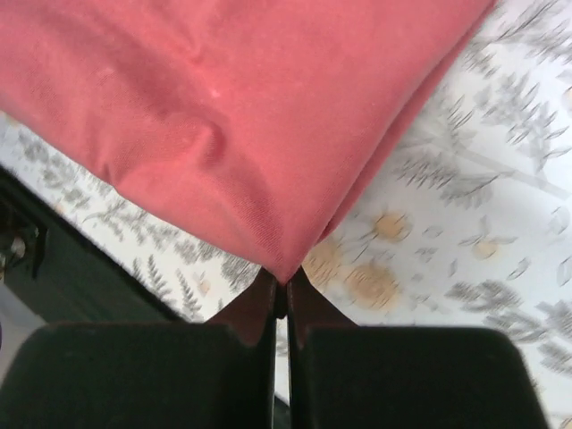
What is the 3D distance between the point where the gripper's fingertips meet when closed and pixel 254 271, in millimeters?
96

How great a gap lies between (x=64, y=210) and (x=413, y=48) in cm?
31.9

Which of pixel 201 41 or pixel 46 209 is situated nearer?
pixel 201 41

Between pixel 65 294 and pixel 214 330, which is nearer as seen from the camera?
pixel 214 330

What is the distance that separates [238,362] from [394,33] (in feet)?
0.512

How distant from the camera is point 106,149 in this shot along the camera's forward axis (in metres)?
0.159

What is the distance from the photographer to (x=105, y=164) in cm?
15.9

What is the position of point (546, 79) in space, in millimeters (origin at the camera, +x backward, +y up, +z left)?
(-152, 61, -114)

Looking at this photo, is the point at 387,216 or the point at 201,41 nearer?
the point at 201,41

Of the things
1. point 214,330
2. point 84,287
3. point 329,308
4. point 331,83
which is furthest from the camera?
point 84,287

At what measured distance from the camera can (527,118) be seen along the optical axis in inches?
6.19

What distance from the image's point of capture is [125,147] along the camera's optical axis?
0.519 ft

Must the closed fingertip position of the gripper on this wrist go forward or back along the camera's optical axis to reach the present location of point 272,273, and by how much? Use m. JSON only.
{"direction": "back", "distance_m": 0.029}

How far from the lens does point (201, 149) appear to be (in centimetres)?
14.7

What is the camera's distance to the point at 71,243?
0.333m

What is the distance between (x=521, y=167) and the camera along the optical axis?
162 millimetres

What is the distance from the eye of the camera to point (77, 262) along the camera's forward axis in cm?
33.3

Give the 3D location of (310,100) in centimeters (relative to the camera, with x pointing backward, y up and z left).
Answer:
(-15.9, 5.4, -1.1)

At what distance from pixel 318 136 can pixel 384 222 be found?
0.069 m

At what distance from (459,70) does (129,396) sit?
0.612 ft

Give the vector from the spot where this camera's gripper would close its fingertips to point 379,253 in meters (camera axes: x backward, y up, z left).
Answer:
(-0.051, -0.001, -0.054)

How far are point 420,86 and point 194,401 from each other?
0.565 ft

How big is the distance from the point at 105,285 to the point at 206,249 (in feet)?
0.432

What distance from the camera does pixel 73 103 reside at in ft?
0.536

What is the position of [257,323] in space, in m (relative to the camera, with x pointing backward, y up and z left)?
(-0.079, -0.024, 0.006)

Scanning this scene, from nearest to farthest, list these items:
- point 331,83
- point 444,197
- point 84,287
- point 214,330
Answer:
point 214,330 < point 331,83 < point 444,197 < point 84,287

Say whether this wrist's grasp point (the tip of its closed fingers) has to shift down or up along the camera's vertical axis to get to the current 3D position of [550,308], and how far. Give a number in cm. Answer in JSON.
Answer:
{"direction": "down", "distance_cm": 2.5}
